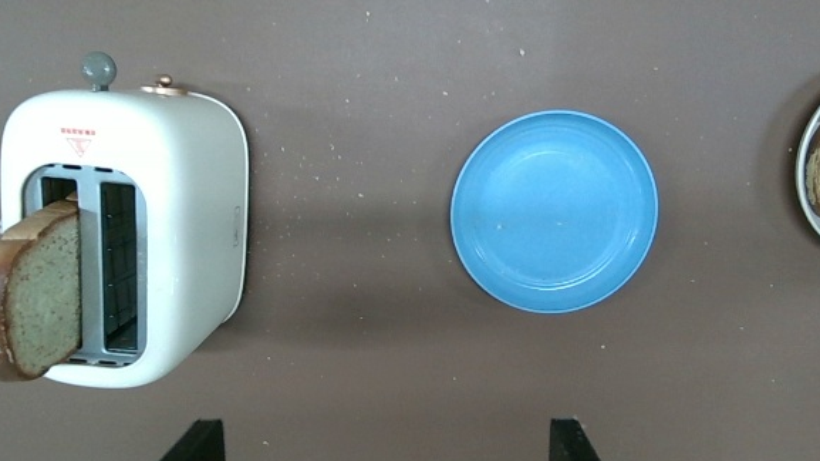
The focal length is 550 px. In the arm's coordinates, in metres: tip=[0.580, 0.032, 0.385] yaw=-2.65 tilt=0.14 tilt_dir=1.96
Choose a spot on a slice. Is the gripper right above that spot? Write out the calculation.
Slice: at (29, 309)
Where the gripper would land: (419, 195)
Gap right in the picture ≈ -0.243 m
Gap up in the picture ≈ -0.031 m
Picture right, in the arm's axes = (cos(yaw), sin(yaw)) = (cos(-2.65), sin(-2.65)) = (-0.882, -0.472)
Picture up, in the arm's axes = (-sin(yaw), cos(yaw)) = (0.472, -0.882)
Move = gap right · picture right + gap up · picture up = -0.243 · (-0.882, -0.472) + (-0.031) · (0.472, -0.882) = (0.200, 0.142) m
Goal = tip + move = (0.580, 0.032) + (0.200, 0.142) = (0.780, 0.174) m
Distance to move = √(0.200² + 0.142²) = 0.245 m
Lined up (within 0.02 m)? 0.245 ≥ 0.02, so no
